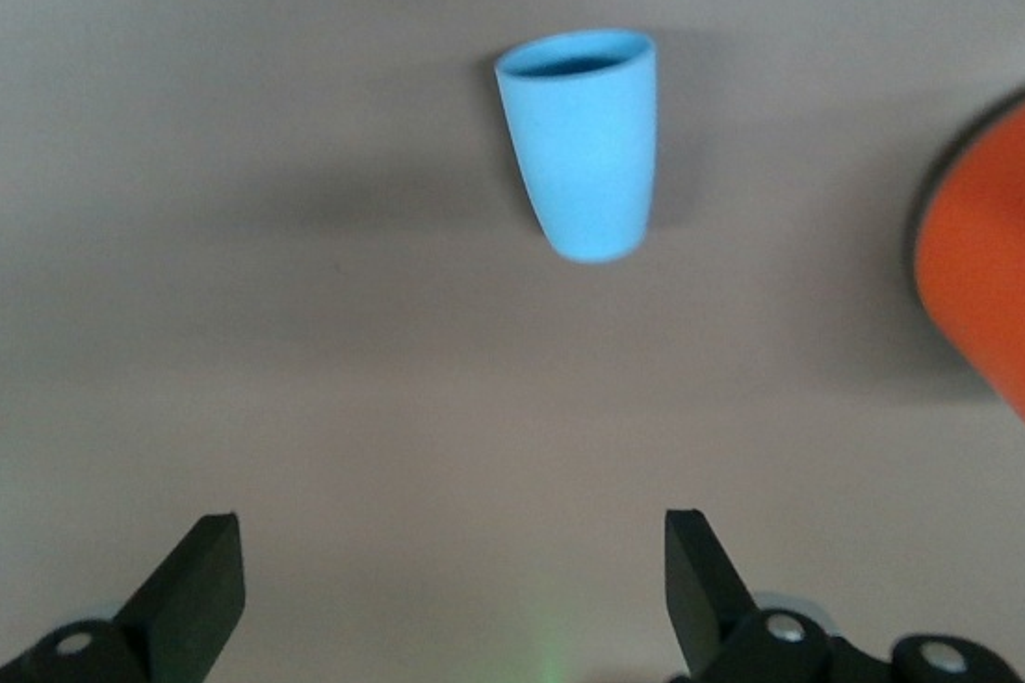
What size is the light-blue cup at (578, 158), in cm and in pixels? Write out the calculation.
Real size ~ 12.1 cm
Opposite edges: (574, 32), (582, 261)
Size in the image = sqrt((582 - 574)**2 + (261 - 32)**2) = 229 px
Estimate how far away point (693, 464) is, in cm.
50.9
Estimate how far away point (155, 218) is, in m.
0.46
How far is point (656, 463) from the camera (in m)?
0.51
